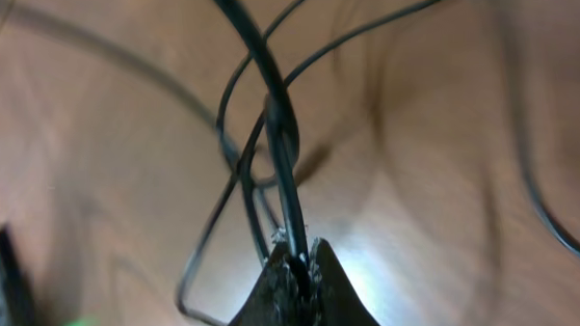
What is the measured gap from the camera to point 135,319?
1.181 ft

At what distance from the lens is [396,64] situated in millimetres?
242

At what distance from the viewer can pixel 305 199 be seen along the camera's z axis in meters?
0.270

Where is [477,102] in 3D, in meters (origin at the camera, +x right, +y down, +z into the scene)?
(0.121, -0.039, 0.212)

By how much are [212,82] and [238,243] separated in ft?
0.524

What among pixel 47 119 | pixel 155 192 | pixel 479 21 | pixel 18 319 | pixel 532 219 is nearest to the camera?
pixel 532 219

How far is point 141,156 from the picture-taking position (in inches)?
15.13

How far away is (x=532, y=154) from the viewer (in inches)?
7.64

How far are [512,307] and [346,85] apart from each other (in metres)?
0.181

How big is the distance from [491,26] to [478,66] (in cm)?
2.7

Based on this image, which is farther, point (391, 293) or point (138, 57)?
point (138, 57)

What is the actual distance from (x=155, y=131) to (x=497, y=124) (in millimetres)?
327

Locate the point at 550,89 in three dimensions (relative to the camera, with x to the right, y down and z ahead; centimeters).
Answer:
(15.4, -4.3, 19.3)

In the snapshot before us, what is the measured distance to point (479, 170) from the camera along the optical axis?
208 mm

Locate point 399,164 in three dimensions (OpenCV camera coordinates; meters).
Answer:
(0.077, 0.001, 0.234)

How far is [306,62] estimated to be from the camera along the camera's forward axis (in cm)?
28.3

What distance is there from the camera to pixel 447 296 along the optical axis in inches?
8.27

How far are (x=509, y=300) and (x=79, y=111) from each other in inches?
20.52

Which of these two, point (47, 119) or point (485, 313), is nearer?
point (485, 313)

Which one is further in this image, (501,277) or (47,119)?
(47,119)

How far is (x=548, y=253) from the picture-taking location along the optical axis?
18.6 centimetres

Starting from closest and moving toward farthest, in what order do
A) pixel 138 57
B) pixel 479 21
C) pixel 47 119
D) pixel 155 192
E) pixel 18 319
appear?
pixel 479 21 < pixel 155 192 < pixel 138 57 < pixel 18 319 < pixel 47 119

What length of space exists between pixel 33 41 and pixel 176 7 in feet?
1.186
